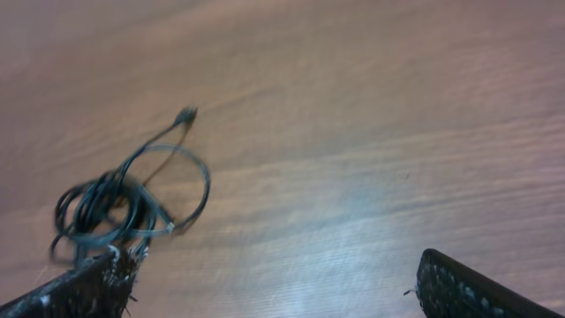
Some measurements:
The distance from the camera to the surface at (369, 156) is 0.314 metres.
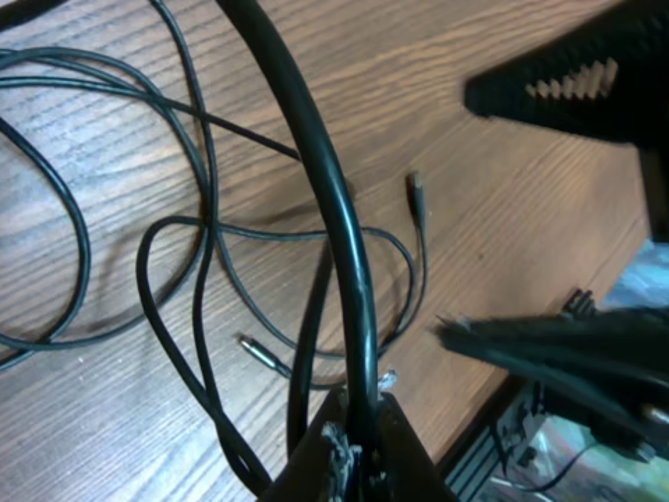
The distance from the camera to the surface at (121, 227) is 0.263 metres.
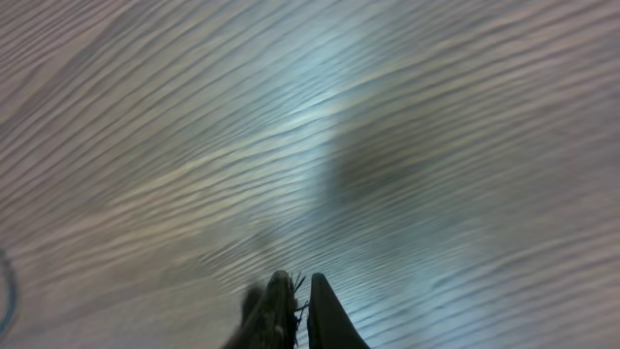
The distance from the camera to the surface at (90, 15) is 0.235 metres.
